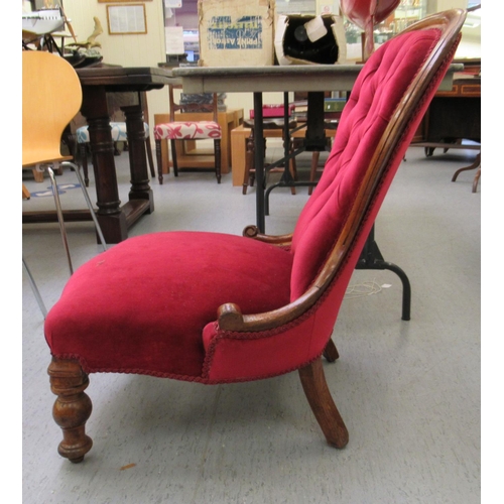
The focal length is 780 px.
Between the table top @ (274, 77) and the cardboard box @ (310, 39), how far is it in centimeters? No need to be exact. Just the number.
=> 29
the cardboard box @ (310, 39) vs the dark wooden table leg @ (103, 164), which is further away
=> dark wooden table leg
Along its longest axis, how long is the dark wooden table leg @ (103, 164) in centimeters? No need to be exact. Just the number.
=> 61
